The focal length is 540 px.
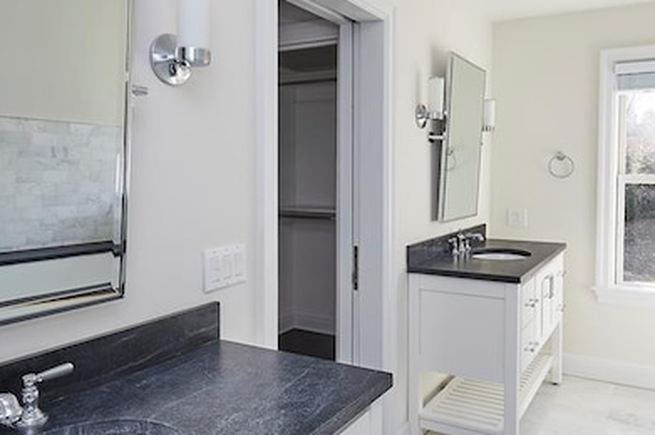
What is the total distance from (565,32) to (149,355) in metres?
3.25

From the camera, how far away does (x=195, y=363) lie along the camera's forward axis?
1351 millimetres

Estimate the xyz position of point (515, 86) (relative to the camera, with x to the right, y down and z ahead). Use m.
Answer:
(1.30, -0.91, 3.60)

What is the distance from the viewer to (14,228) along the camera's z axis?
3.62 ft

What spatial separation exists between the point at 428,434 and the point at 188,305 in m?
1.82

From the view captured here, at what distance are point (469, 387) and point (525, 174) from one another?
58.7 inches

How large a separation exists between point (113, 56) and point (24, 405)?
0.72 metres

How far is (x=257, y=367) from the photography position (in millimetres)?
1314

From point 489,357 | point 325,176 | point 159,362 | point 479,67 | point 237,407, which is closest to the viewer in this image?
point 237,407

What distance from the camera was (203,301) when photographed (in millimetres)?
1513

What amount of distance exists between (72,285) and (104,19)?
0.57 m

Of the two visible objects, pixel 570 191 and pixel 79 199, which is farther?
pixel 570 191

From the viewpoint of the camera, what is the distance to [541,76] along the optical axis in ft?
11.5

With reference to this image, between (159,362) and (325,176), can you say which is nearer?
(159,362)

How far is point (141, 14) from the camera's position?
130 cm

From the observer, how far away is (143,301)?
1.35m

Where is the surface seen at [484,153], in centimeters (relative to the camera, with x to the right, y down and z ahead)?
(107, -44, 357)

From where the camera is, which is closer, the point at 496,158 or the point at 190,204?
the point at 190,204

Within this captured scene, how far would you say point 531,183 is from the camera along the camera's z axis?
3577mm

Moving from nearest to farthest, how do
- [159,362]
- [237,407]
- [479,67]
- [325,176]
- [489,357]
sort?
[237,407] < [159,362] < [489,357] < [479,67] < [325,176]

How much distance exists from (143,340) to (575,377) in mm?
3082

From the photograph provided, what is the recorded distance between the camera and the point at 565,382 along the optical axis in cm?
340

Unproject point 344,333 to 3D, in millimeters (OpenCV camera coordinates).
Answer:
(87, 539, 2561)
